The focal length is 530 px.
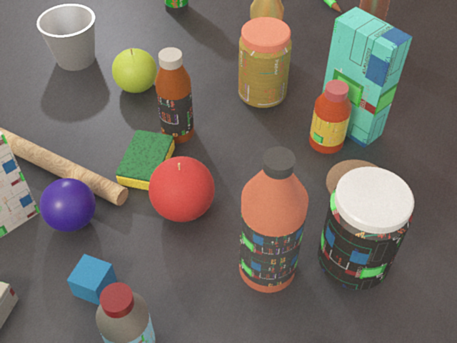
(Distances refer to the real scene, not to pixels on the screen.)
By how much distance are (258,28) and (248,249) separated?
1.122 feet

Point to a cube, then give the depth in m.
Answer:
(91, 278), 0.587 m

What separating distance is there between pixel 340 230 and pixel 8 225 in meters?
0.41

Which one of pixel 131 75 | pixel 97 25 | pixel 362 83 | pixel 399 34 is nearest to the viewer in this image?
pixel 399 34

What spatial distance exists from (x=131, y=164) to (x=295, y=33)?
41.6 cm

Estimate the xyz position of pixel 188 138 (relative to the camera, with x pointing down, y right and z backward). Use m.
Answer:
(-0.049, -0.058, -0.772)

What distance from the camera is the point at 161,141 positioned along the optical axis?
0.74 m

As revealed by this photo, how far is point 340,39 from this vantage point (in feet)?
2.26

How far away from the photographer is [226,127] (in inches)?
31.15

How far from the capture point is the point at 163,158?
71.7 cm

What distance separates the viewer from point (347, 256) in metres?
0.57

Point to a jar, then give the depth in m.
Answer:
[264,61], 0.744 m

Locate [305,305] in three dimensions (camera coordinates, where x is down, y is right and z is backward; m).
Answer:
(0.153, 0.089, -0.605)

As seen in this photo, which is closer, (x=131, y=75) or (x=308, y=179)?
(x=308, y=179)

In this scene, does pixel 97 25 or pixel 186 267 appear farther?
pixel 97 25

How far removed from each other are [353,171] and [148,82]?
38.2 centimetres

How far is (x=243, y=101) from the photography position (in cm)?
82.9

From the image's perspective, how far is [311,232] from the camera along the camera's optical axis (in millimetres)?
670

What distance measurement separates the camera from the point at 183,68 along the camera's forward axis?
69.6cm
